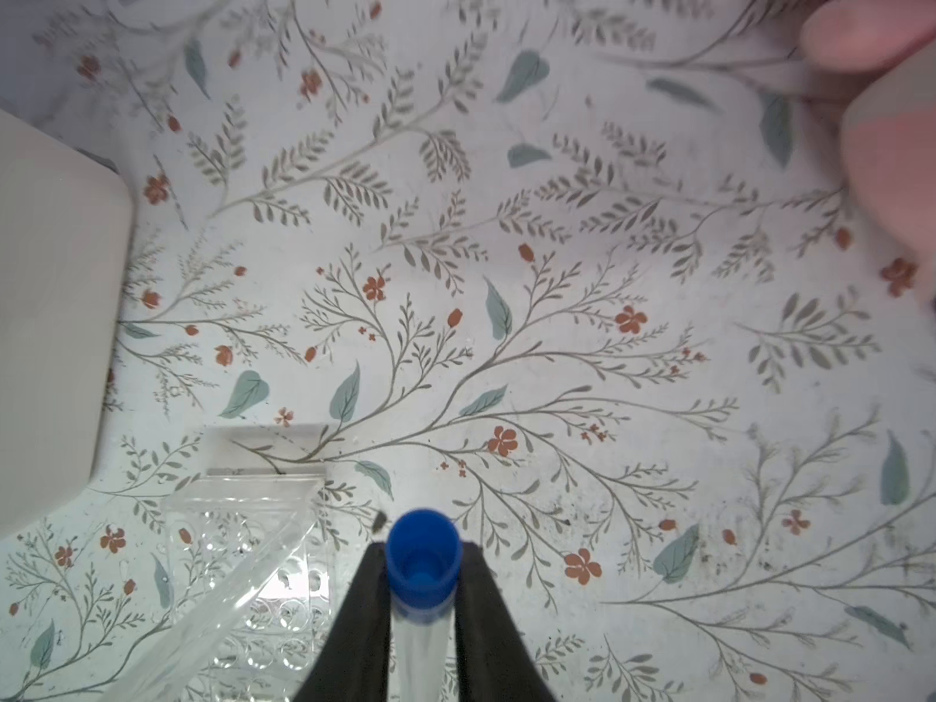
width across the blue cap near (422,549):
0.016 meters.
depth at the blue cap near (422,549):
0.083 meters.
